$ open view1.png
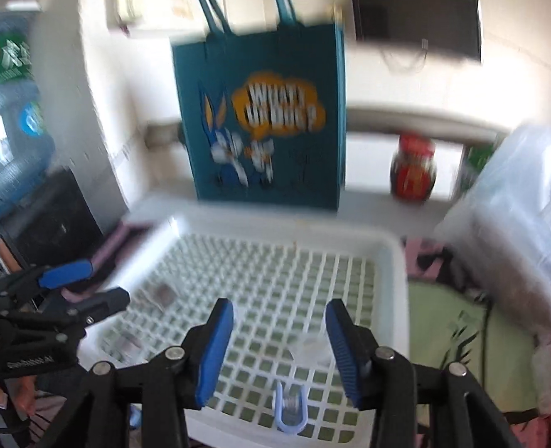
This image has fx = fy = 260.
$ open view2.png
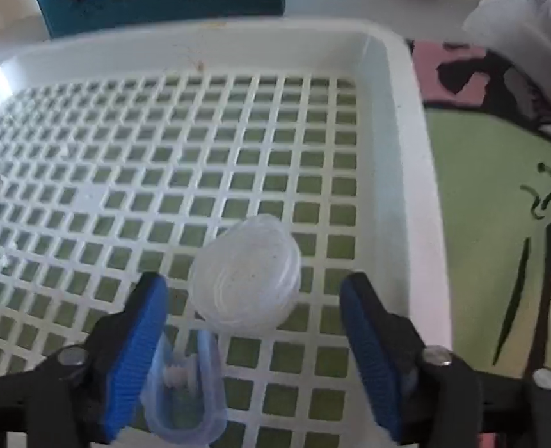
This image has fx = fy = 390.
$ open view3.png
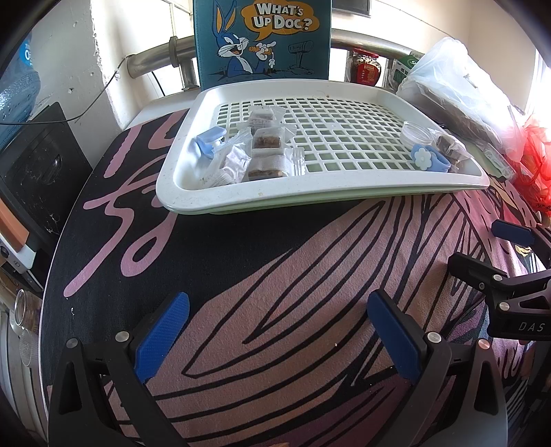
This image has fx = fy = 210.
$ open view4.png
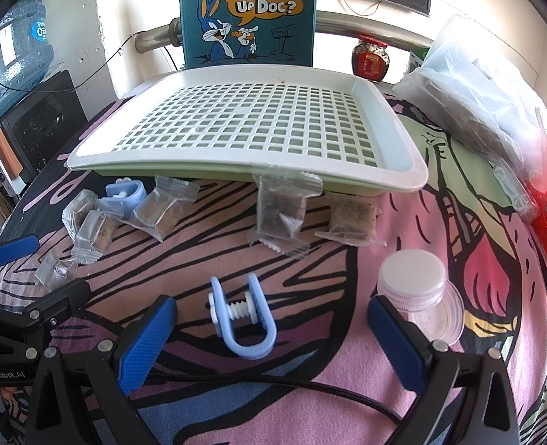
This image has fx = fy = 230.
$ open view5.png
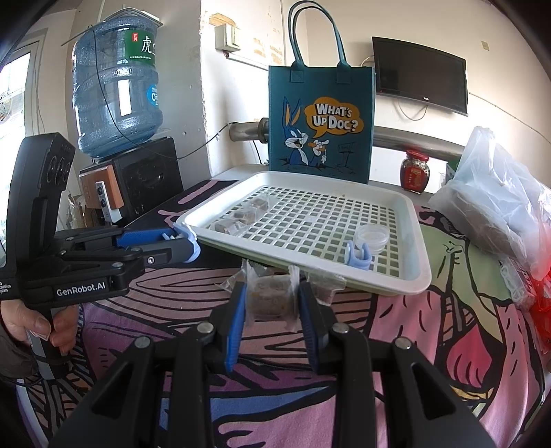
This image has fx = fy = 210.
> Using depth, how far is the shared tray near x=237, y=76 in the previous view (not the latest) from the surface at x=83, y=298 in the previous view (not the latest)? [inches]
13.1 inches
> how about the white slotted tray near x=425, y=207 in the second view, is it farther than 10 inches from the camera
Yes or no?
No
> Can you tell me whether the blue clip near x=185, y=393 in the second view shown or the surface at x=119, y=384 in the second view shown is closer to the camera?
The surface at x=119, y=384 in the second view shown
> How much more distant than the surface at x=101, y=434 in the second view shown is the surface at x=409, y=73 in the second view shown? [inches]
4.5 inches
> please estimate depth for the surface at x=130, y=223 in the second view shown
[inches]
6.8 inches
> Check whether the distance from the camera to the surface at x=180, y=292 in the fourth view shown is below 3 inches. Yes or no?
No
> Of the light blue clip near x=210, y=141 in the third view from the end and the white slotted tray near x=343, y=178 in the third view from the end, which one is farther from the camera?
The light blue clip
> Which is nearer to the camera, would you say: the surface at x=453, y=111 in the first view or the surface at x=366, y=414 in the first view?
The surface at x=366, y=414 in the first view
